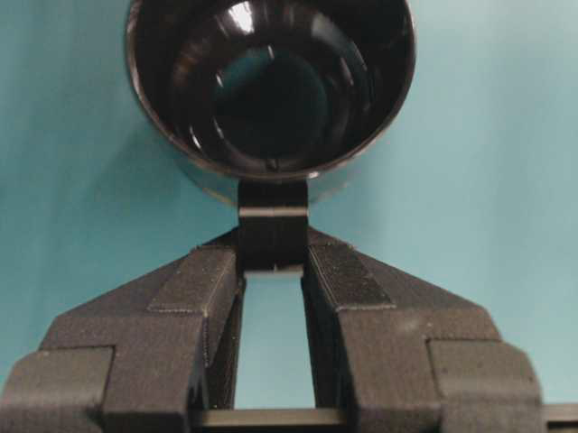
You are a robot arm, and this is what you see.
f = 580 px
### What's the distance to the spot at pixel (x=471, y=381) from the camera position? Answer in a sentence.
I'd say 0.083 meters.

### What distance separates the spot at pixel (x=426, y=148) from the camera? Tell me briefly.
Close to 0.219 meters.

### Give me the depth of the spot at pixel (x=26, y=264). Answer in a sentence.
That's 0.194 meters.

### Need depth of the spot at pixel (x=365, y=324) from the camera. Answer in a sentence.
The depth is 0.097 meters.

